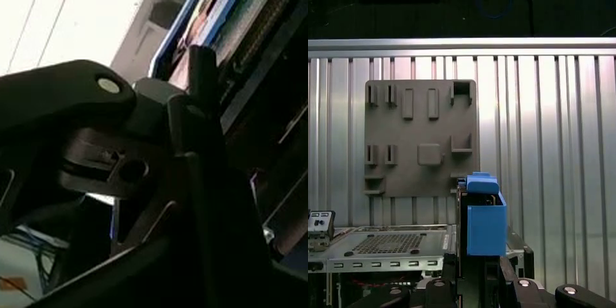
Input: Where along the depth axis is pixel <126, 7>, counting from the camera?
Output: 0.468 m
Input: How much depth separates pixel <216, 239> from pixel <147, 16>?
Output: 0.381 m
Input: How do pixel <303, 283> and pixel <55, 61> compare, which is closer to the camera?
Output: Pixel <303, 283>
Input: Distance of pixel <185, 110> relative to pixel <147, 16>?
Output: 0.364 m
